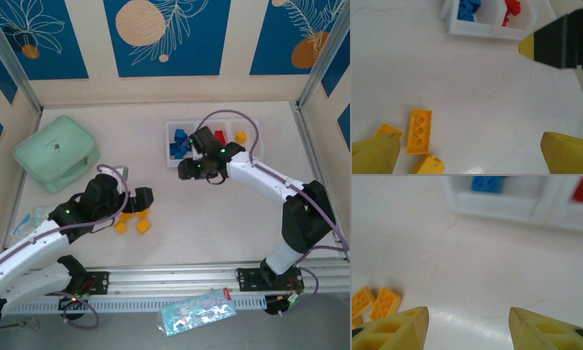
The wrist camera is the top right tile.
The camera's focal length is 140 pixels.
With 50 mm more along my pointing direction, would I still be short of the upturned yellow lego at (x=419, y=131)? yes
how much to nudge the hand left or right for the upturned yellow lego at (x=419, y=131)
(in millimeters) 75 mm to the left.
